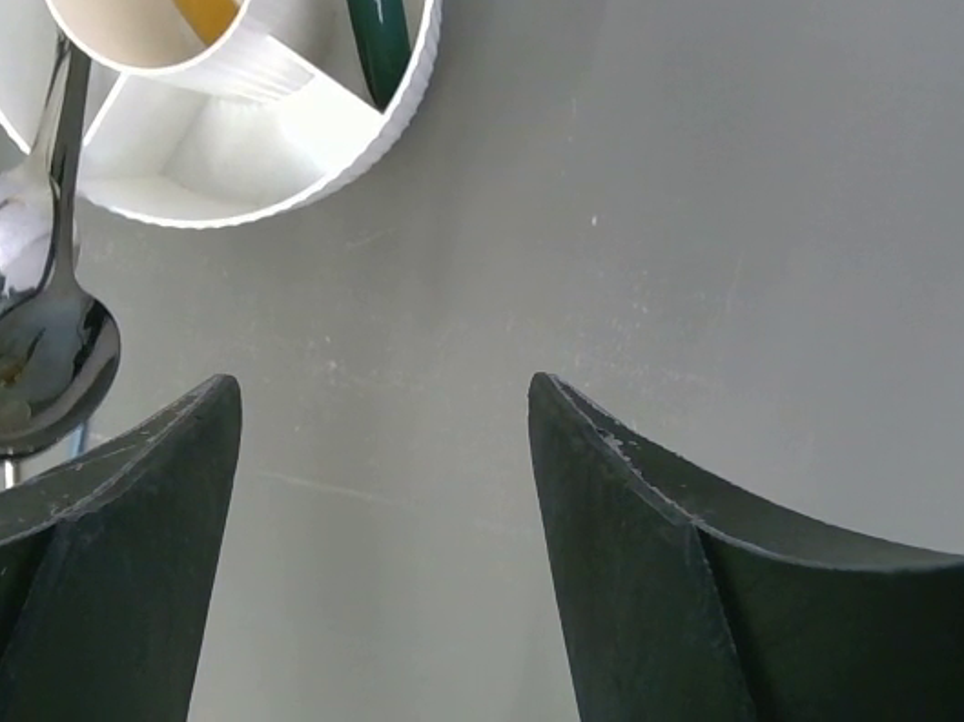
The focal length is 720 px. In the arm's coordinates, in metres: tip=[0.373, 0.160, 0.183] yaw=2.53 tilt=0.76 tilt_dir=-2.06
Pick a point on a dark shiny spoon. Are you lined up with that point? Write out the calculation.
Dark shiny spoon: at (10, 398)
Spot straight below the gripper: (431, 293)
Error right in the image ≈ -0.091 m
Error up in the image ≈ -0.009 m
Image right, in the arm's axes = (cos(yaw), sin(yaw)) = (cos(2.53), sin(2.53)) = (-0.819, 0.574)
Image up, in the arm's axes = (-sin(yaw), cos(yaw)) = (-0.574, -0.819)
Move = error right · image right + error up · image up = -0.091 · (-0.819, 0.574) + (-0.009) · (-0.574, -0.819) = (0.080, -0.045) m
Goal = tip + move = (0.373, 0.160) + (0.080, -0.045) = (0.453, 0.115) m
Length of the move = √(0.080² + (-0.045)²) = 0.092 m
Lined up (within 0.02 m)? 0.092 ≥ 0.02, so no
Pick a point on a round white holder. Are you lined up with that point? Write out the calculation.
Round white holder: at (201, 155)
Spot straight below the gripper: (431, 293)
Error right in the image ≈ -0.093 m
Error up in the image ≈ 0.057 m
Image right, in the arm's axes = (cos(yaw), sin(yaw)) = (cos(2.53), sin(2.53)) = (-0.819, 0.574)
Image up, in the arm's axes = (-sin(yaw), cos(yaw)) = (-0.574, -0.819)
Move = error right · image right + error up · image up = -0.093 · (-0.819, 0.574) + 0.057 · (-0.574, -0.819) = (0.043, -0.100) m
Goal = tip + move = (0.373, 0.160) + (0.043, -0.100) = (0.416, 0.060) m
Length of the move = √(0.043² + (-0.100)²) = 0.109 m
Lined up (within 0.02 m)? 0.109 ≥ 0.02, so no
